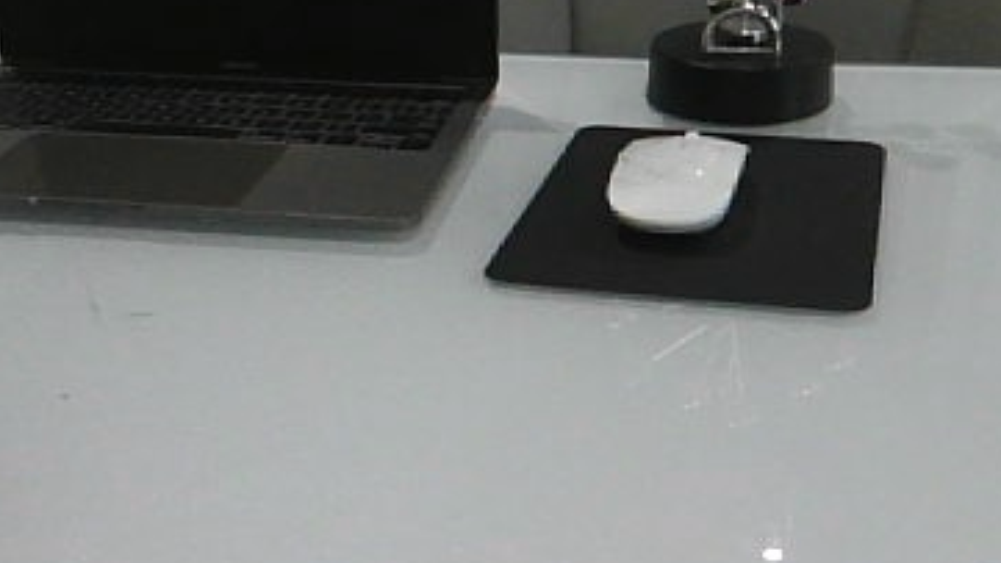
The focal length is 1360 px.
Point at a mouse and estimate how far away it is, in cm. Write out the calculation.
Position in the image: (675, 181)
Edge pixels: (608, 181), (736, 181)
Span in pixels = 736 - 608 = 128 px
Real span ≈ 5.8 cm
Depth = focal length × real span / span in pixels = 1360 × 5.8 / 128 = 61.6 cm
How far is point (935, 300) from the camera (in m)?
0.563
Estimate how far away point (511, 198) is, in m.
0.664
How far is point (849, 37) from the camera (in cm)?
98.2
